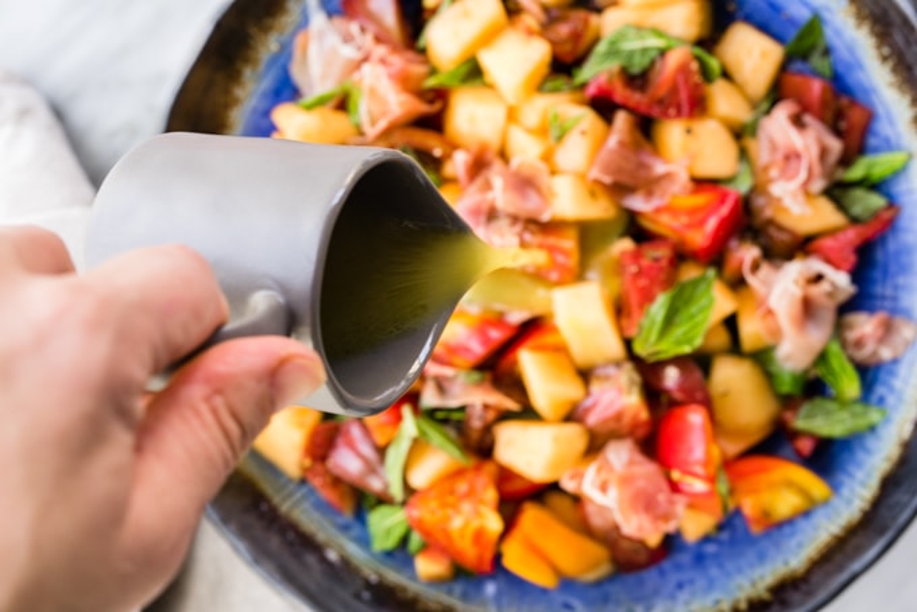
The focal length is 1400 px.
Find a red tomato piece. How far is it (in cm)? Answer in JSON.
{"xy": [656, 88], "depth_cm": 49.8}
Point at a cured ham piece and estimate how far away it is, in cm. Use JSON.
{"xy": [637, 167], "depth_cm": 49.8}
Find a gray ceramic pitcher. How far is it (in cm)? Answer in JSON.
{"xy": [273, 239], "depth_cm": 35.0}
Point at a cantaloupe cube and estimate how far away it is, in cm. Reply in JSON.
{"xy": [540, 448], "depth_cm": 50.0}
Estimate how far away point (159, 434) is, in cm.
32.5
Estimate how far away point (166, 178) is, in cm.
35.9
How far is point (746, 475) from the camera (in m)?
0.506
